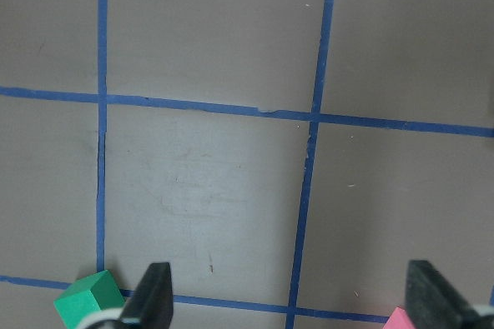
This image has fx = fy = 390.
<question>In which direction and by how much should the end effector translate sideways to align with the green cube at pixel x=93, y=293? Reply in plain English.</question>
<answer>With respect to the gripper tips, the lateral displacement of the green cube at pixel x=93, y=293 is 0.199 metres to the left.</answer>
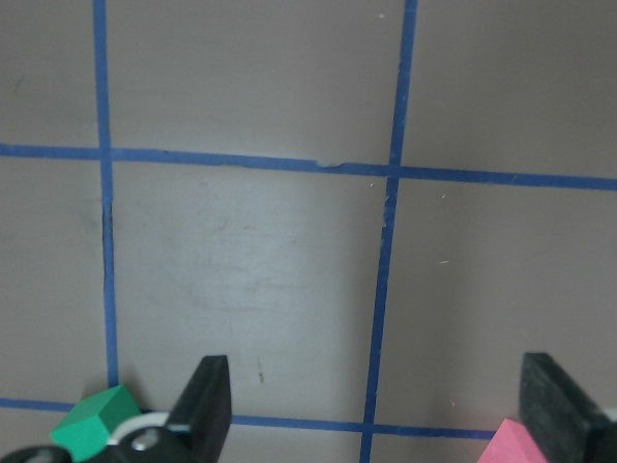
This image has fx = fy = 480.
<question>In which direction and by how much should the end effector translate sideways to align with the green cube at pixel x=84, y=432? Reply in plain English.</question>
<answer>With respect to the gripper tips, the lateral displacement of the green cube at pixel x=84, y=432 is 0.223 metres to the left.</answer>
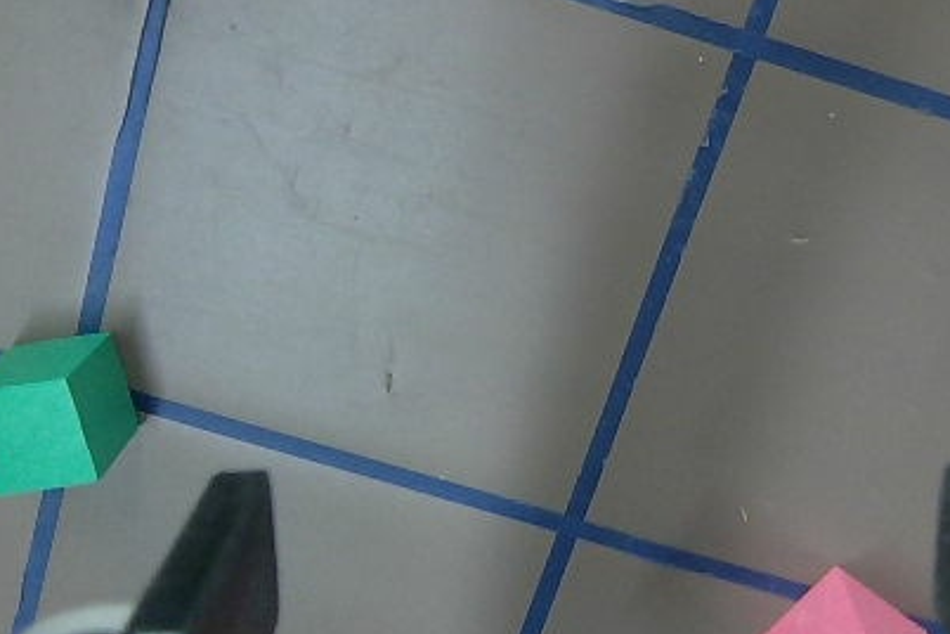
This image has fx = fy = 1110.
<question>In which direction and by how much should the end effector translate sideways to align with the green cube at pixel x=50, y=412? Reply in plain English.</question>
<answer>With respect to the gripper tips, the lateral displacement of the green cube at pixel x=50, y=412 is 0.209 metres to the left.</answer>
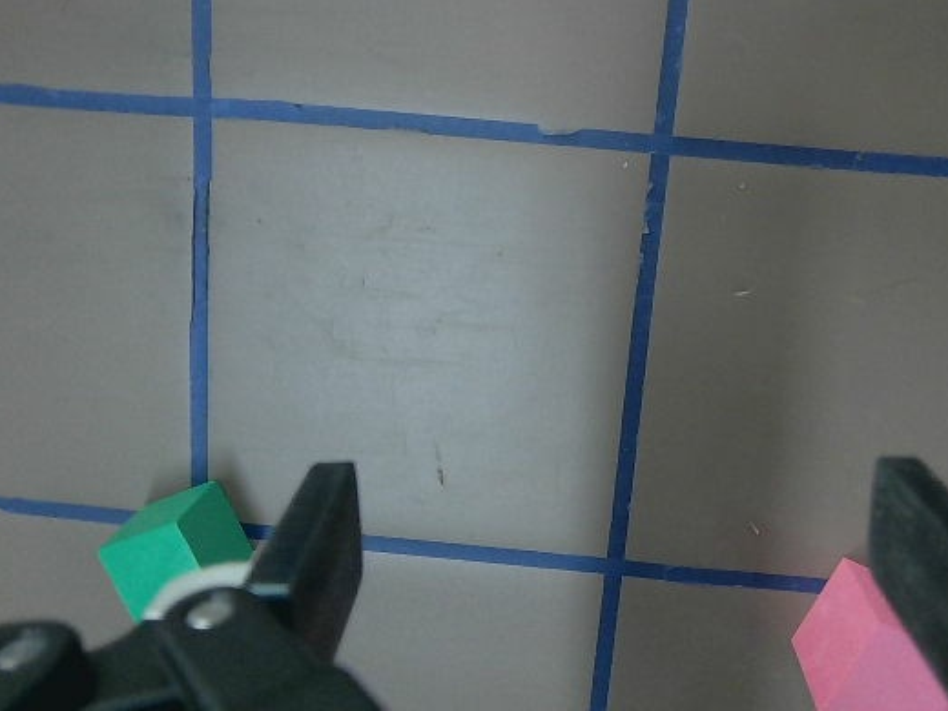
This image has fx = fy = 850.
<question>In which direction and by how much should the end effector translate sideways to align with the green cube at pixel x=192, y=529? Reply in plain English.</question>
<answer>With respect to the gripper tips, the lateral displacement of the green cube at pixel x=192, y=529 is 0.200 metres to the left.</answer>
